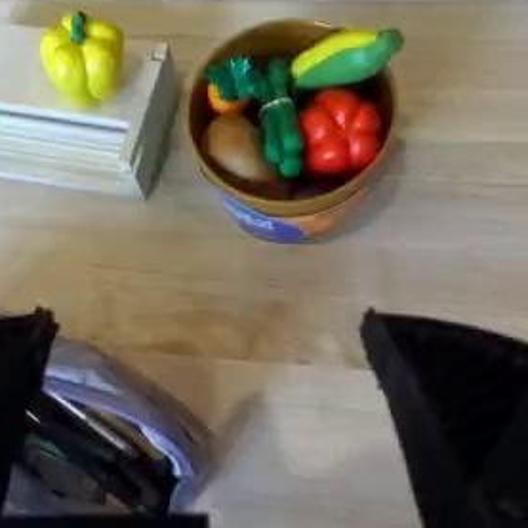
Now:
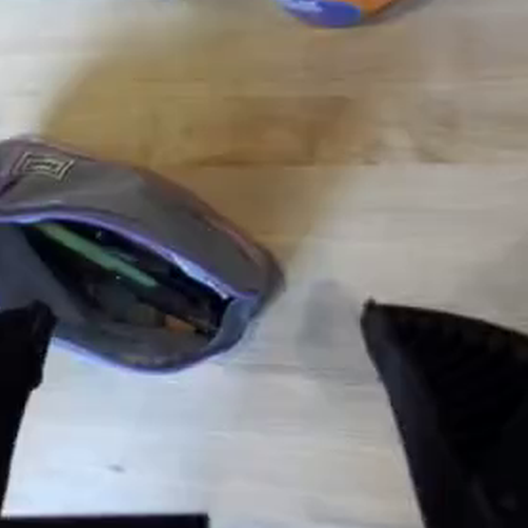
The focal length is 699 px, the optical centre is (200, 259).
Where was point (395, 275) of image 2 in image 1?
[324, 468]
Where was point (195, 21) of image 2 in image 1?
[153, 220]
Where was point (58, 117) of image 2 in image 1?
[11, 290]
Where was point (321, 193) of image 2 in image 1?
[259, 386]
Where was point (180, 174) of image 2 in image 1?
[126, 356]
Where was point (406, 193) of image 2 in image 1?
[335, 393]
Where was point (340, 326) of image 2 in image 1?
[272, 516]
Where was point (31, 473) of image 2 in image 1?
out of view
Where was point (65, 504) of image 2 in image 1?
out of view
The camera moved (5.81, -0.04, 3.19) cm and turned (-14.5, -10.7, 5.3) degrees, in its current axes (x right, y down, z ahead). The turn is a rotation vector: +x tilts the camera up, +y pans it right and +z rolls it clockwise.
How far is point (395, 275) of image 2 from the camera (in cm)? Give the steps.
Match in image 1: (324, 468)
Lens distortion: small
Without the rotation = (324, 468) rotated by (14.5, 10.7, -5.3) degrees = (469, 273)
Parallax in x = 469 − 395 = 74 px
Pixels from centre = 469 − 200 = 269 px
Depth = (focal length × move right − pixels from centre × move ahead) ÷ parallax = (699 × 5.81 − 269 × 3.19) ÷ 74 = (4061.19 − 858.11) ÷ 74 = 3203.08 ÷ 74 = 43.3 cm
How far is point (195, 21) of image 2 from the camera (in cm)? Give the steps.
Match in image 1: (153, 220)
Lens distortion: small
Without the rotation = (153, 220) rotated by (14.5, 10.7, -5.3) degrees = (273, 34)
Parallax in x = 273 − 195 = 78 px
Pixels from centre = 273 − 200 = 73 px
Depth = (focal length × move right − pixels from centre × move ahead) ÷ parallax = (699 × 5.81 − 73 × 3.19) ÷ 78 = (4061.19 − 232.87) ÷ 78 = 3828.32 ÷ 78 = 49.1 cm
